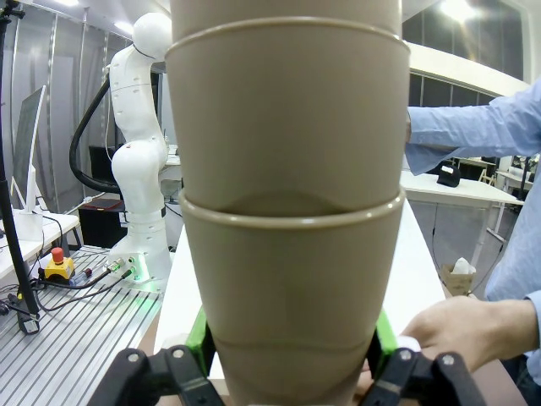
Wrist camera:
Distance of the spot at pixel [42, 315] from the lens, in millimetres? About 593 mm
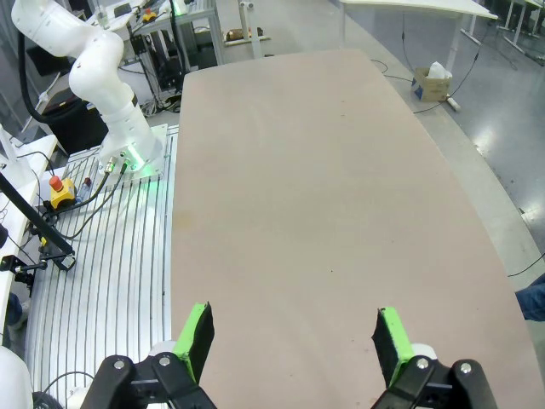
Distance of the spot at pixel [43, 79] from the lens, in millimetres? About 3485 mm
